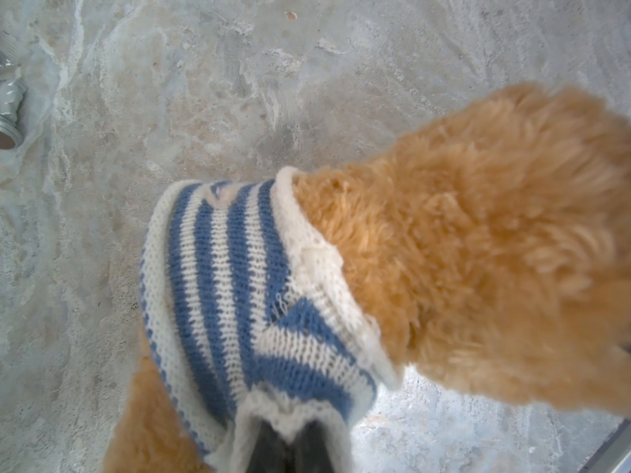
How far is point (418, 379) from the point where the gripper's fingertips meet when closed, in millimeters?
157

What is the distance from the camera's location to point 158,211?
3.74 inches

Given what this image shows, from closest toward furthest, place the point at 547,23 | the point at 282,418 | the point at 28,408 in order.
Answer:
the point at 282,418 → the point at 28,408 → the point at 547,23

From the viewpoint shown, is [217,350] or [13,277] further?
[13,277]

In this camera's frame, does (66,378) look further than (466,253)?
Yes

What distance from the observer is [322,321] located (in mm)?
71

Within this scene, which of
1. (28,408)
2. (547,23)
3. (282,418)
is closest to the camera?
(282,418)

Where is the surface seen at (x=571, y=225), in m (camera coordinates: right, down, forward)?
(0.061, -0.002, 0.071)

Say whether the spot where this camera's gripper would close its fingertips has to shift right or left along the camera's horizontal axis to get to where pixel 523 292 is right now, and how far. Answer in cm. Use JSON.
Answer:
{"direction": "right", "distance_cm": 6.4}

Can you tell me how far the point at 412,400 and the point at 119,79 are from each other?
1.128 feet

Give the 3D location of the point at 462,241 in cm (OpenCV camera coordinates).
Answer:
(3.9, 0.2, 7.5)

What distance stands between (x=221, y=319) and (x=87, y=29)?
0.290 m

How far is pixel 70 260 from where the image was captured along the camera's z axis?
0.193 meters

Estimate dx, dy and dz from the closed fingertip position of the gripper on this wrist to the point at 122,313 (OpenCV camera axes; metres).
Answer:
(-0.144, 0.001, 0.102)

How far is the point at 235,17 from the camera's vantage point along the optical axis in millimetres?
232

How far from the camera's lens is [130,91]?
21.5 centimetres

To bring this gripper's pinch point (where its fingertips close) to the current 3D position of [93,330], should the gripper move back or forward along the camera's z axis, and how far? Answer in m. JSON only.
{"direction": "forward", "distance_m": 0.098}

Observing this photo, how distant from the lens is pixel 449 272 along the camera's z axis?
75 millimetres

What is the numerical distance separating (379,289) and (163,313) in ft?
0.222

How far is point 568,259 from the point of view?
70mm

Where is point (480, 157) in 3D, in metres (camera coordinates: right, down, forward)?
(0.047, -0.021, 0.083)

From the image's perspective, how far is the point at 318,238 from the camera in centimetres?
7.7

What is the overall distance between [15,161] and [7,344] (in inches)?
5.52

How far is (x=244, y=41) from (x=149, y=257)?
8.59 inches

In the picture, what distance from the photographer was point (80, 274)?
193mm

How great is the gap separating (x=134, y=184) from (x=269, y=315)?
0.198 m

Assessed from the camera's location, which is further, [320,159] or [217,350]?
[320,159]
